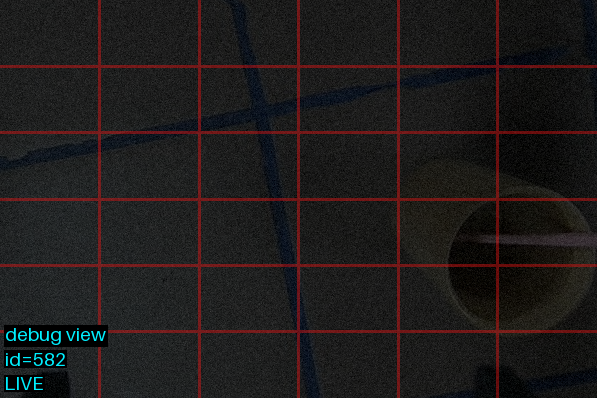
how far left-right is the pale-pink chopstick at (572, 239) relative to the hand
right by 17.6 cm
